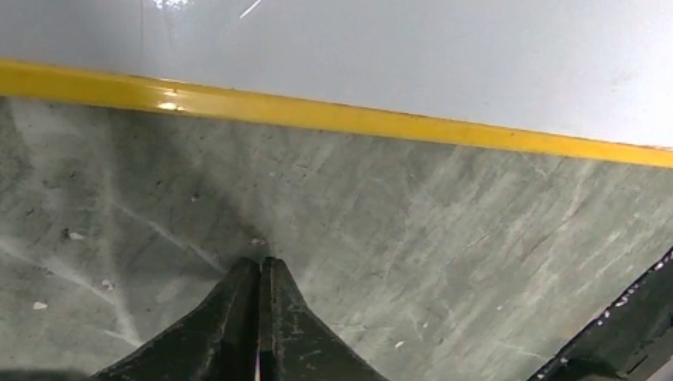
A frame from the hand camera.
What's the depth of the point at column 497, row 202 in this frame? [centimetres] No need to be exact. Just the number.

18

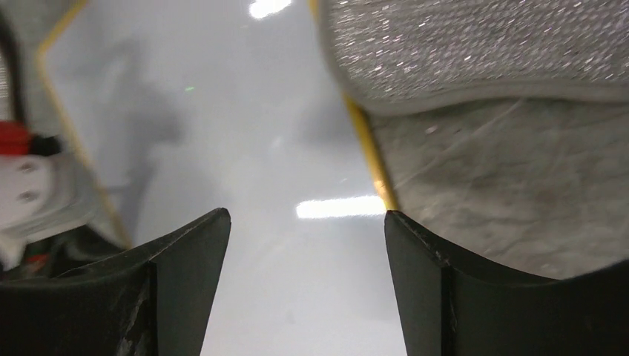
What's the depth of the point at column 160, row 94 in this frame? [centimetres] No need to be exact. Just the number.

24

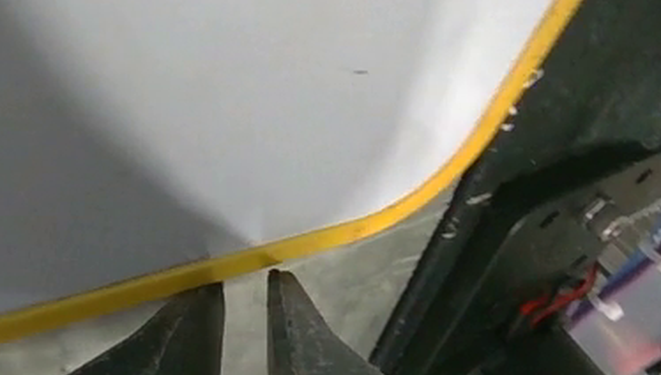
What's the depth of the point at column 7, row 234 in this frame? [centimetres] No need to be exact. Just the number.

10

